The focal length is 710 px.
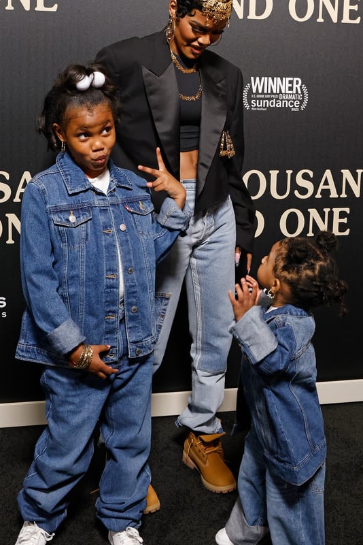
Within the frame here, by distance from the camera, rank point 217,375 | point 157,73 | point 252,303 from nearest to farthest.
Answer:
1. point 252,303
2. point 157,73
3. point 217,375

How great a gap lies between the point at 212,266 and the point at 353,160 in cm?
94

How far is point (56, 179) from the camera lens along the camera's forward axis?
182cm

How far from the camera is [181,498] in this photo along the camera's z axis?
2.39m

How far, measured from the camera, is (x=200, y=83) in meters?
2.19

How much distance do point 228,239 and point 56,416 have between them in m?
0.82

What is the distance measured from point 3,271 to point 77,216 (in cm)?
99

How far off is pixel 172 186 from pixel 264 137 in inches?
37.0

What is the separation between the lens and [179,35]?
210 cm

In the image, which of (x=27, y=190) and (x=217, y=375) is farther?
(x=217, y=375)

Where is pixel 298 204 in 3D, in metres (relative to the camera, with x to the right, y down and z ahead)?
(0.48, -0.28, 2.91)

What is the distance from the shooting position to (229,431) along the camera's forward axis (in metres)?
2.86

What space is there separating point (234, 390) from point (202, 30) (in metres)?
1.56

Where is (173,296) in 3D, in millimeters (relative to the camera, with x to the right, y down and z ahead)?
(-28, 81, 2349)

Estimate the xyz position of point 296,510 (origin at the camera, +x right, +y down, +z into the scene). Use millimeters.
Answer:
(299, 618, 1851)

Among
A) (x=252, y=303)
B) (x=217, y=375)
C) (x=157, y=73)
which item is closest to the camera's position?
(x=252, y=303)

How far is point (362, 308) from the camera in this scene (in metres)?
3.10

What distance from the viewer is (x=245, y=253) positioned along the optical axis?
2.53 meters

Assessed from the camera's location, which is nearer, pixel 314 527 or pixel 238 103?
pixel 314 527

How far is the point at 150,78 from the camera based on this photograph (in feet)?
6.86

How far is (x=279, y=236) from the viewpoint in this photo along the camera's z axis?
293cm

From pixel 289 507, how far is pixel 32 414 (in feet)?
4.36

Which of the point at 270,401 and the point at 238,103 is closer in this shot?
the point at 270,401
